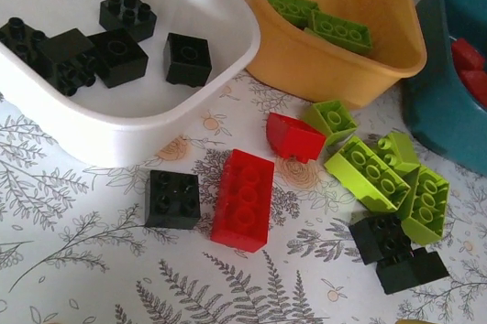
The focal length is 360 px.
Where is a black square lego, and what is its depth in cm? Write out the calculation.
Position in the image: (173, 198)
Opposite edges: (172, 228), (175, 172)
Size in the image = sqrt((175 - 172)^2 + (228 - 172)^2) = 56 px
Actual size: about 3.5 cm
Distance = focal length * actual size / size in the image = 360 * 3.5 / 56 = 22.5 cm
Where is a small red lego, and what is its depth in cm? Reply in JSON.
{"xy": [293, 137], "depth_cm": 25.8}
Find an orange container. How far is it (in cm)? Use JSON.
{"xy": [338, 70], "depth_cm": 28.0}
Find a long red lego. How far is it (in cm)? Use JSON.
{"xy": [243, 198], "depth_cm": 23.4}
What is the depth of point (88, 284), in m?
0.202
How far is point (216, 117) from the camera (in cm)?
28.5
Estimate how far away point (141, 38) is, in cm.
28.6
